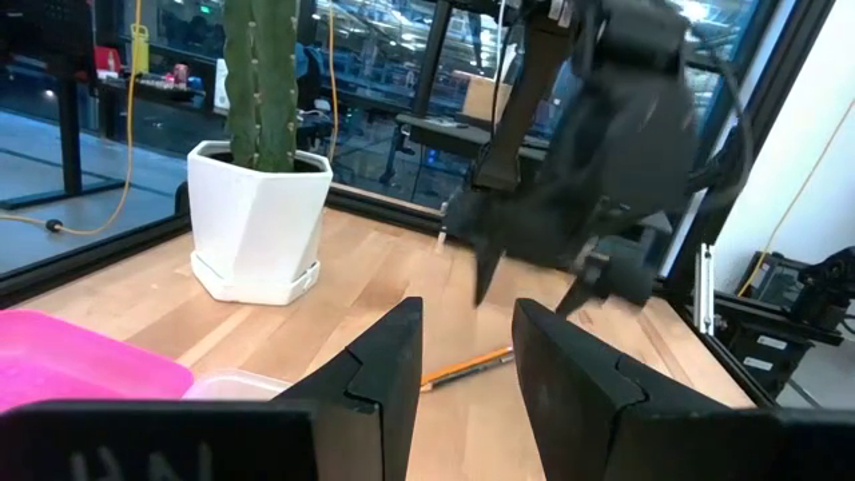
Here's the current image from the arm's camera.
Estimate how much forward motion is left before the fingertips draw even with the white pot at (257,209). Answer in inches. 10.9
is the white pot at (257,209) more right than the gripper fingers No.
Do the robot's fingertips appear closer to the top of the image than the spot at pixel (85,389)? Yes.
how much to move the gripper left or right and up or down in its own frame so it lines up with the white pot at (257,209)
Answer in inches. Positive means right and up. (-6.6, -1.8)
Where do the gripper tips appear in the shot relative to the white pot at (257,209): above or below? Below.
